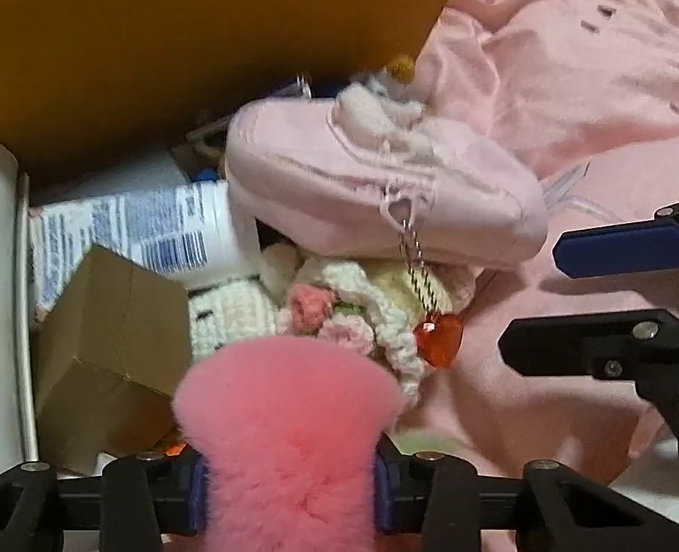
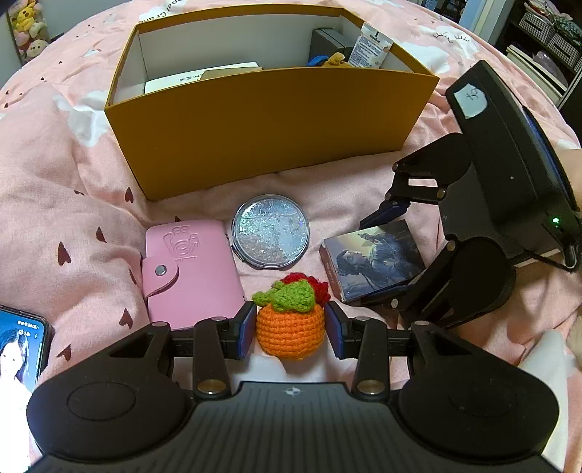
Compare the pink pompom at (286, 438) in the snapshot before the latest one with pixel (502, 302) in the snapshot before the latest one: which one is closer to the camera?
The pink pompom at (286, 438) in the snapshot before the latest one.
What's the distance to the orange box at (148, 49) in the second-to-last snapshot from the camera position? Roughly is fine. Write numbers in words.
Twenty centimetres.
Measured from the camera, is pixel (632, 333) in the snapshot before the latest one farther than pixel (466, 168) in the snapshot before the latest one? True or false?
False.
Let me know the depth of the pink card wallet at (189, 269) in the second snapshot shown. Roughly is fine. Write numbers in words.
Twenty-one centimetres.
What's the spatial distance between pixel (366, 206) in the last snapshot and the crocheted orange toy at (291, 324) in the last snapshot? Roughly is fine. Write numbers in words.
Seventeen centimetres.
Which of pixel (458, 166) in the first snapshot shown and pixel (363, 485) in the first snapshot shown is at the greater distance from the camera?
Pixel (458, 166) in the first snapshot shown.
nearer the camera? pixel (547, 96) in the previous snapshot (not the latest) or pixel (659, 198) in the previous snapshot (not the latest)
Pixel (659, 198) in the previous snapshot (not the latest).
